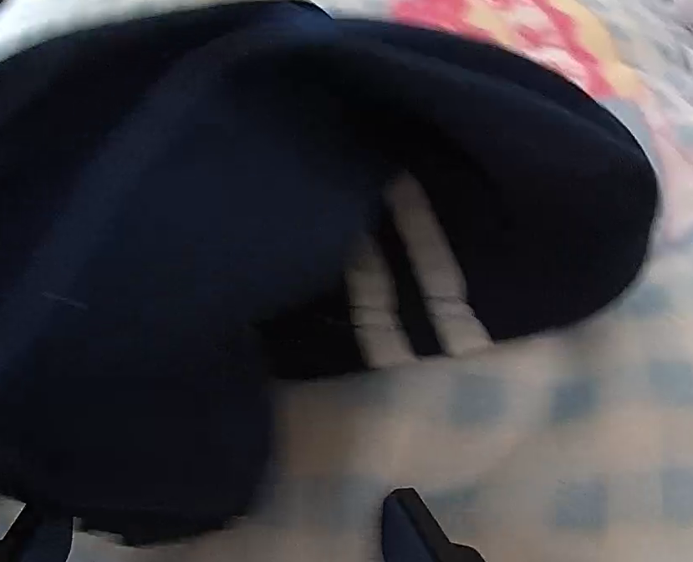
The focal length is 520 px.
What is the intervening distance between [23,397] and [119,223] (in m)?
0.034

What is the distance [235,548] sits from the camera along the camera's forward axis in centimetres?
11.4

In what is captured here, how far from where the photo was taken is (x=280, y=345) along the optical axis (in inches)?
5.23

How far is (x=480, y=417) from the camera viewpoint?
12.6cm

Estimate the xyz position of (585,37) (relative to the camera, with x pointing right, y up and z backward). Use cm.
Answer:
(12.9, 12.6, -22.3)

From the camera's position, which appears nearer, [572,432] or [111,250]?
[111,250]

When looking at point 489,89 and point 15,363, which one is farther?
point 489,89

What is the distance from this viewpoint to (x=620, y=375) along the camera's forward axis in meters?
0.126

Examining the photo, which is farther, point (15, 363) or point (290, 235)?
point (290, 235)

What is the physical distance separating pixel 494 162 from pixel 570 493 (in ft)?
0.262

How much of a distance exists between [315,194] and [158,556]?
100 millimetres

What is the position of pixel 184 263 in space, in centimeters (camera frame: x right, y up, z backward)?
(-2.8, 0.3, -8.7)

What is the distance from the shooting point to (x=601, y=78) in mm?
203

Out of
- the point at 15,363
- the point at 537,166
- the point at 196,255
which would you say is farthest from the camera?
the point at 537,166

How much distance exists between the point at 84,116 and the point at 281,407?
88mm

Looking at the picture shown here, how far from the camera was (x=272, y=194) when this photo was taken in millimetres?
99

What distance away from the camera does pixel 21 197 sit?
0.085 metres

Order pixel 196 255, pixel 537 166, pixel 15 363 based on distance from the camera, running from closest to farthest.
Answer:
pixel 15 363, pixel 196 255, pixel 537 166

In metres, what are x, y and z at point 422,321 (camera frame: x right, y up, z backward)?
(0.020, -0.010, -0.135)

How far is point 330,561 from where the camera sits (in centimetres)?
11.0

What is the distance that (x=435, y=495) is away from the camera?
11.6 centimetres

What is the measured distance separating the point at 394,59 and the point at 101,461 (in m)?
0.101

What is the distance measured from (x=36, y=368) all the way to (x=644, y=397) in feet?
0.466
